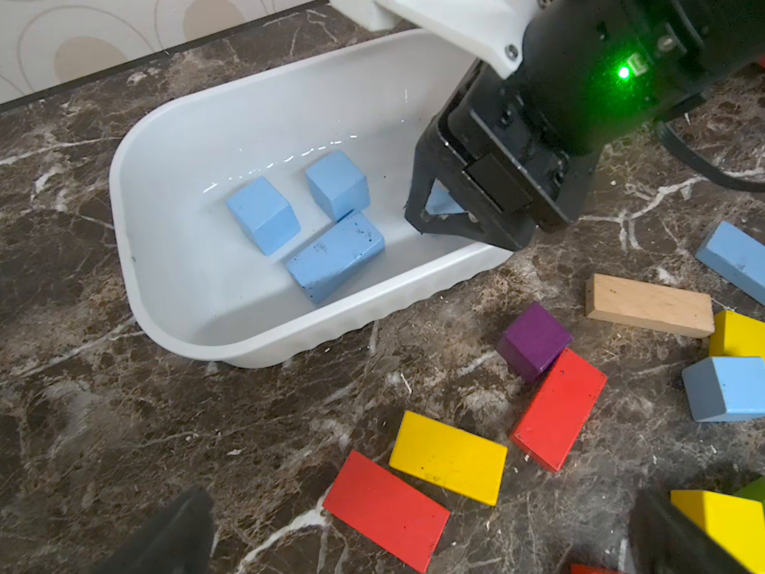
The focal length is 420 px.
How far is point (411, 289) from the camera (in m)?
0.240
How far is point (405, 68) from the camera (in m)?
0.297
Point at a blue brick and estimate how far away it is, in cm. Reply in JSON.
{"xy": [747, 264], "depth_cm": 27.9}
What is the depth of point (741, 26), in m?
0.117
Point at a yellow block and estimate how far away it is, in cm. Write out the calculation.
Pixel: (445, 456)
Opposite edges: (397, 438), (502, 477)
Apparent span = sqrt((502 - 397)**2 + (477 - 438)**2) = 112 px
Physical span ~ 5.9 cm
Depth = focal length * physical span / apparent span = 420 * 5.9 / 112 = 22.1 cm
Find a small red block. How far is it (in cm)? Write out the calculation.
Pixel: (391, 513)
Opposite edges: (336, 477), (437, 543)
Apparent span = sqrt((437 - 336)**2 + (543 - 477)**2) = 121 px
Physical span ~ 5.9 cm
Depth = focal length * physical span / apparent span = 420 * 5.9 / 121 = 20.5 cm
